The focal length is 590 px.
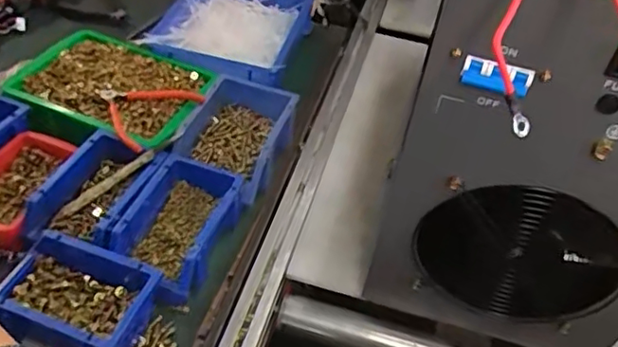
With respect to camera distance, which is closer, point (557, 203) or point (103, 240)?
point (557, 203)

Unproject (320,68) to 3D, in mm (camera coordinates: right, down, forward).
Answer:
(22, -193, 1086)

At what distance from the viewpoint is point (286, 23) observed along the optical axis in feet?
3.346

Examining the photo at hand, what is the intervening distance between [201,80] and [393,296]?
16.28 inches

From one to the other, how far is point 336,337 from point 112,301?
0.875 ft

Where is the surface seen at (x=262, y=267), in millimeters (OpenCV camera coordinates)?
(-59, 119, 744)

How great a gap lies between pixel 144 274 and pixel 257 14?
1.842 ft

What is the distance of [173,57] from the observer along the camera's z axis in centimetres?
88.4

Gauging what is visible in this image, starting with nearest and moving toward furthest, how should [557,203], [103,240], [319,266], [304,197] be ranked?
[557,203] < [103,240] < [319,266] < [304,197]

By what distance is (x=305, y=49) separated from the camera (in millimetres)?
1109

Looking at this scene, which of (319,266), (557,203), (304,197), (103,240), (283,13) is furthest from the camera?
(283,13)

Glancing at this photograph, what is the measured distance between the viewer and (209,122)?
0.821 metres

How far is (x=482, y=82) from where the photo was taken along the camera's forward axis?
1.522 feet

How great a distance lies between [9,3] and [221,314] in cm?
71.0

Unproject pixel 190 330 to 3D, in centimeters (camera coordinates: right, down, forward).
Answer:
(-12.9, 17.1, 64.4)

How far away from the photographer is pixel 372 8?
122.9cm

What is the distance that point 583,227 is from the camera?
0.534m

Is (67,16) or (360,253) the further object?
(67,16)

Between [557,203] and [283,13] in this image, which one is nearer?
[557,203]

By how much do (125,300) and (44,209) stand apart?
0.170 m

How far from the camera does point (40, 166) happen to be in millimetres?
761

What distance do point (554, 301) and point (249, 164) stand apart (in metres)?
0.405

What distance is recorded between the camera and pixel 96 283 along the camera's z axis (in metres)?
0.638
